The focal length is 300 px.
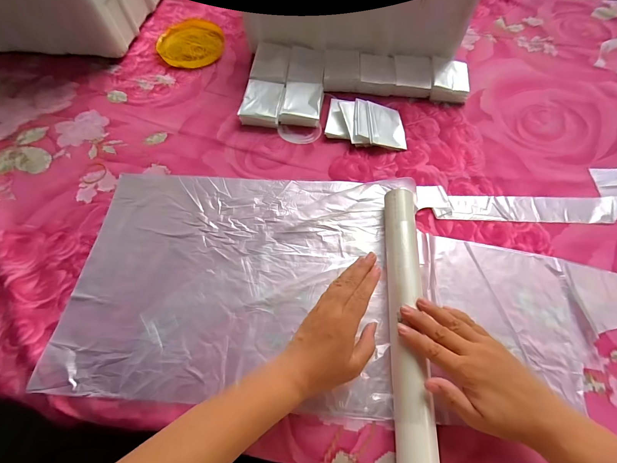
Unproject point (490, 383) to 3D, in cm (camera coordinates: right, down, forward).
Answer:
(16.6, 13.7, 27.5)

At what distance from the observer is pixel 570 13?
630 mm

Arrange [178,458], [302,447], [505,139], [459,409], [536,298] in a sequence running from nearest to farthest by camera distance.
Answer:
[178,458] < [459,409] < [302,447] < [536,298] < [505,139]

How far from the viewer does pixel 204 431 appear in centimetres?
25.4

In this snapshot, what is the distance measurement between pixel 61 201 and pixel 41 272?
109 mm

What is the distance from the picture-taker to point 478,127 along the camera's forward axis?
50.3cm

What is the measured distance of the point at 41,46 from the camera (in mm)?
588

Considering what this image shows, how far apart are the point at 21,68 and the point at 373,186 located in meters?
0.699

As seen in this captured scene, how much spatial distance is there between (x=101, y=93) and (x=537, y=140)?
29.67 inches

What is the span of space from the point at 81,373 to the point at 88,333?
0.045 meters

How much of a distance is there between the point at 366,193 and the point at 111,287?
0.369m

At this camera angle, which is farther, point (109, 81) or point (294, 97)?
point (109, 81)

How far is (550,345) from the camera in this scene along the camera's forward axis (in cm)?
35.1

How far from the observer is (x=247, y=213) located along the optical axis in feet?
1.453

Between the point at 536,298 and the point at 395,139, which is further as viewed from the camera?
the point at 395,139

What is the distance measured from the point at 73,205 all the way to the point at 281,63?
0.409m

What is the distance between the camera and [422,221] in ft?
1.414

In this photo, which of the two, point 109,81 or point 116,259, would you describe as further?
point 109,81

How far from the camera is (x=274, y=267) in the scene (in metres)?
0.404

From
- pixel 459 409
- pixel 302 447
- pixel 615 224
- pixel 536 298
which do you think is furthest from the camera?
pixel 615 224

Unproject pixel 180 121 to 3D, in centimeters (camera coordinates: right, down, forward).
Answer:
(-21.8, -18.8, 51.9)

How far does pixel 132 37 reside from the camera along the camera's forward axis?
0.596 metres

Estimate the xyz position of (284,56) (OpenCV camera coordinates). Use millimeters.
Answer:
(-43, -319, 550)
